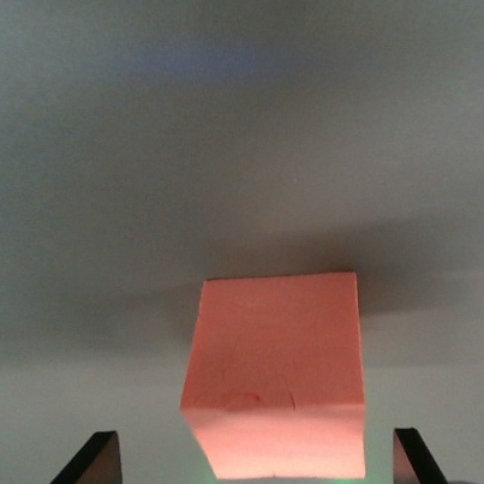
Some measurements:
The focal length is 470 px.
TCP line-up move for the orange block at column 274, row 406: Right 0.6 centimeters; up 1.6 centimeters.
